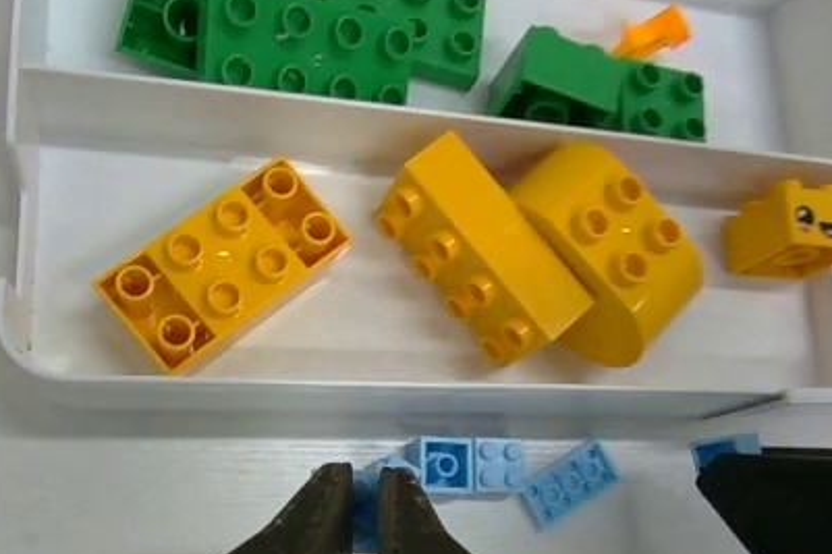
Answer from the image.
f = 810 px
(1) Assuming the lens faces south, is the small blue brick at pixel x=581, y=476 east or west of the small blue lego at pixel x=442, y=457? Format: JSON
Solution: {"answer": "west"}
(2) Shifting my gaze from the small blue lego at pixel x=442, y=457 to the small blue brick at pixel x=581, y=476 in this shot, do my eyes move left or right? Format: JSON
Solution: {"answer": "right"}
